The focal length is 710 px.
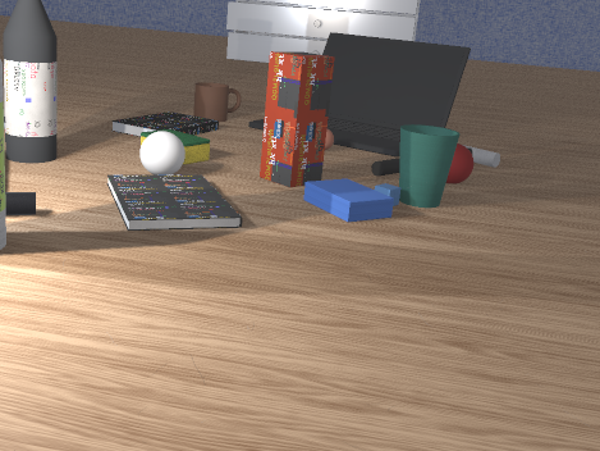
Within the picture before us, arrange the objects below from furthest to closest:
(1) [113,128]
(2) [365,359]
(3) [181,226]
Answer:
(1) [113,128], (3) [181,226], (2) [365,359]

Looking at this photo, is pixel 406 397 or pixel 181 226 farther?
pixel 181 226

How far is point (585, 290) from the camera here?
2.516 feet

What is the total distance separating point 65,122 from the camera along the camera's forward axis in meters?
1.363

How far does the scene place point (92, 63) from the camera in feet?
7.795

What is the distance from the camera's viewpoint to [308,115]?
3.393ft

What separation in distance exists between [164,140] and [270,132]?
0.527ft

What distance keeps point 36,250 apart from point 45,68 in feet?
1.330

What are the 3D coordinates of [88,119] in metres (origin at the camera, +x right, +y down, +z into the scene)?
(-0.429, -0.215, 1.409)

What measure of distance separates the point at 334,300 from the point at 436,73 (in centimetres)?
101.2

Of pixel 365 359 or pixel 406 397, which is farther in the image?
pixel 365 359

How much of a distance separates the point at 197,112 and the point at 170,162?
0.526 meters

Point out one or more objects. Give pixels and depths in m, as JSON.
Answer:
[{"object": "cup", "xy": [425, 163], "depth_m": 0.988}, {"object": "box", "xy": [296, 117], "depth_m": 1.017}]

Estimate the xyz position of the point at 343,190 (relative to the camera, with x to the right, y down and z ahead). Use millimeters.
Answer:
(58, -48, 959)

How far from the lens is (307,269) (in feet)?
2.434

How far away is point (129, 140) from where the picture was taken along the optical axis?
1.261m

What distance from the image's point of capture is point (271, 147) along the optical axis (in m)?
1.062

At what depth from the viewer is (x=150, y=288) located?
655 millimetres
